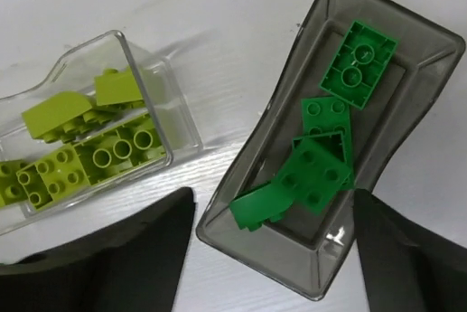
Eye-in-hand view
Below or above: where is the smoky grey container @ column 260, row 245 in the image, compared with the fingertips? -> The smoky grey container @ column 260, row 245 appears below the fingertips in the image.
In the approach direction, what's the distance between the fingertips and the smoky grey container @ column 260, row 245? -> Around 17 mm to go.
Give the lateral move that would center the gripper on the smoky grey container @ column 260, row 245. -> Close to 10 mm left.
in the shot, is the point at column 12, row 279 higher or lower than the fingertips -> In the shot, the point at column 12, row 279 appears lower than the fingertips.
